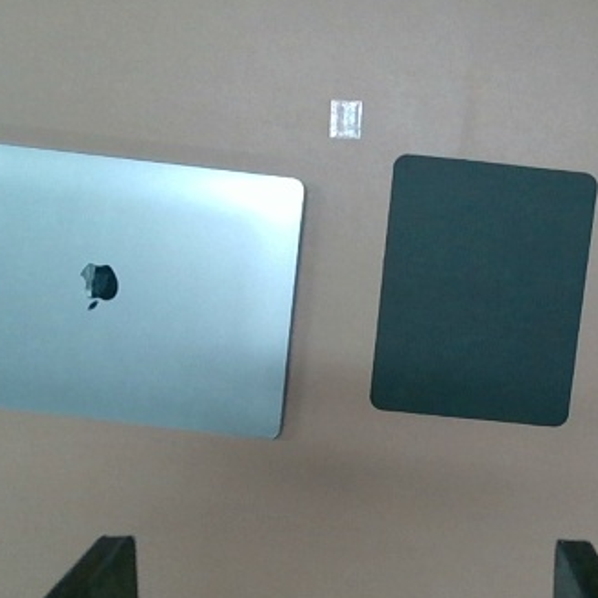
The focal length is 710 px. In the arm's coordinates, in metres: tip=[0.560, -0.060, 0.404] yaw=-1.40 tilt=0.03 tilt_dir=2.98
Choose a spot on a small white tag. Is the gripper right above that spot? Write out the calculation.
Small white tag: pixel (346, 116)
Going straight down, the gripper lands at: (384, 306)
Offset right in the picture ≈ -0.027 m
Offset up in the picture ≈ 0.152 m
Picture right, in the arm's axes = (cos(yaw), sin(yaw)) = (cos(-1.40), sin(-1.40)) = (0.170, -0.985)
Picture up, in the arm's axes = (-sin(yaw), cos(yaw)) = (0.985, 0.170)
Move = offset right × picture right + offset up × picture up = -0.027 × (0.170, -0.985) + 0.152 × (0.985, 0.170) = (0.145, 0.052) m
Target = tip + move = (0.560, -0.060) + (0.145, 0.052) = (0.705, -0.008) m
Distance to move = √(0.145² + 0.052²) = 0.154 m
Lined up (within 0.02 m)? 0.154 ≥ 0.02, so no
